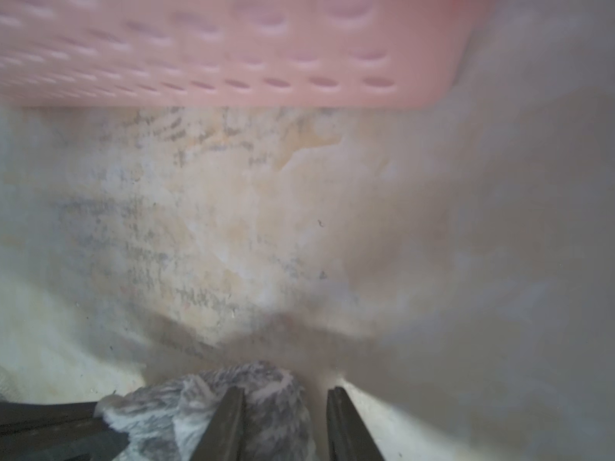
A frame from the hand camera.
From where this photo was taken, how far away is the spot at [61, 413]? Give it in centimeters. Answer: About 10 cm.
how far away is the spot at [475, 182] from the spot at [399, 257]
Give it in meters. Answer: About 0.03 m.
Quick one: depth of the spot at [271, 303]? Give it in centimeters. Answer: About 11 cm.
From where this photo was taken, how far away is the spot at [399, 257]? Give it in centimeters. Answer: About 9 cm.
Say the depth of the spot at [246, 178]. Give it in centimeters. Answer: About 11 cm.
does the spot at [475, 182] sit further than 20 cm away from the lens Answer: No.
